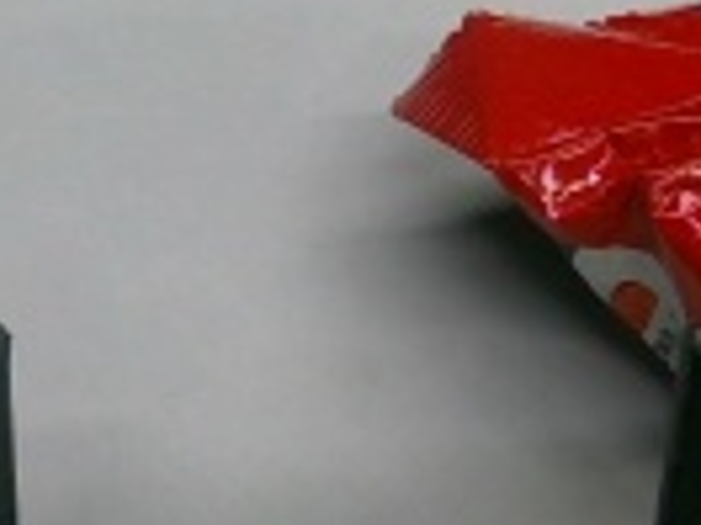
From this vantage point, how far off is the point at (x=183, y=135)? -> 166 millimetres
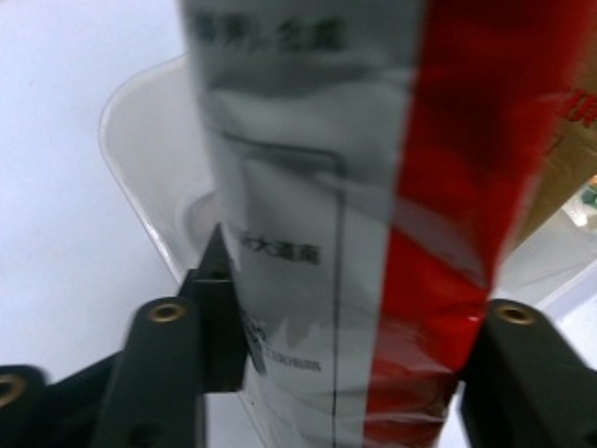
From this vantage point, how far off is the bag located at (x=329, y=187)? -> 51 millimetres
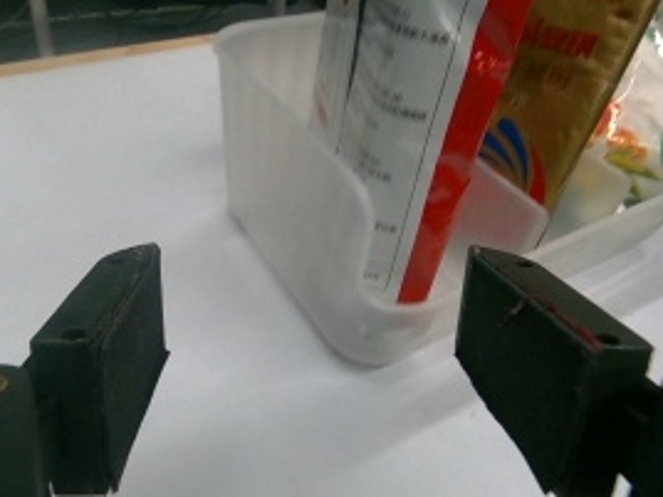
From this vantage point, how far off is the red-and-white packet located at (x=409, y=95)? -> 157 millimetres
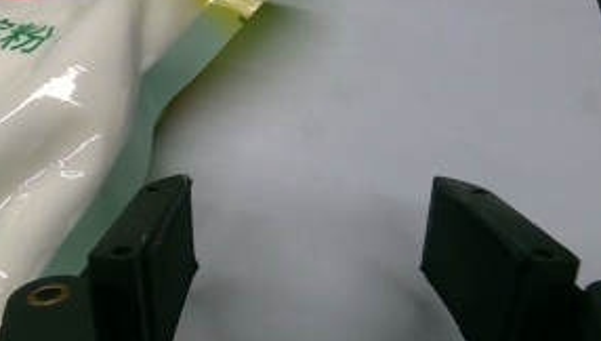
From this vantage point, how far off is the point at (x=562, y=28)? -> 178 millimetres
